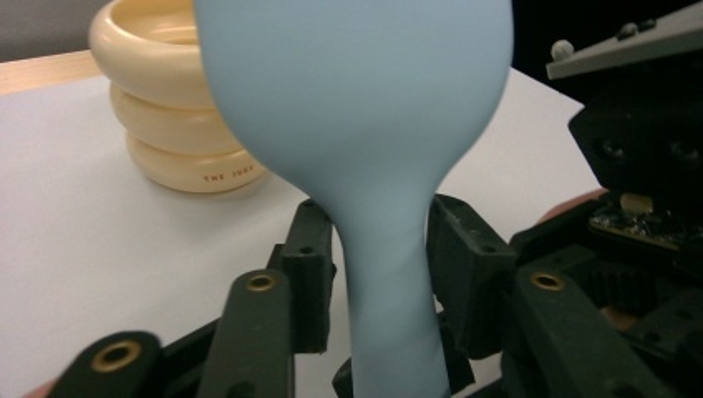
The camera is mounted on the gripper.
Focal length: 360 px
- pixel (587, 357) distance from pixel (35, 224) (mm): 273
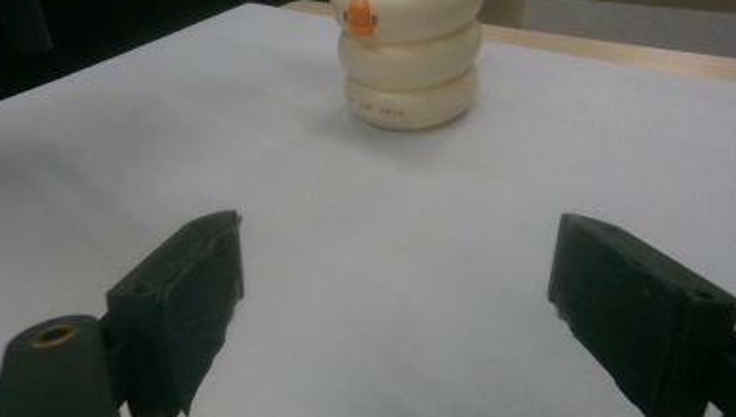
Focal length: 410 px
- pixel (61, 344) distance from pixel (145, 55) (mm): 532
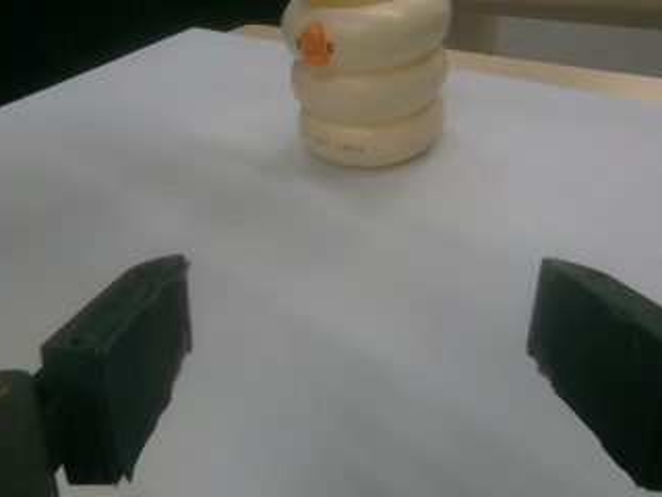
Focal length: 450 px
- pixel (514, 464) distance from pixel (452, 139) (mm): 228
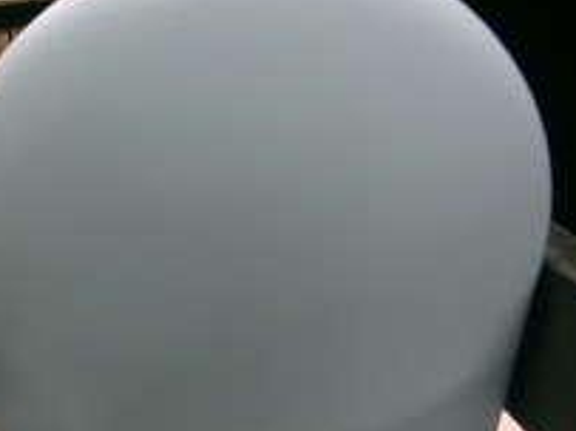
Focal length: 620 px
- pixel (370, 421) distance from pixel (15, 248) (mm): 46
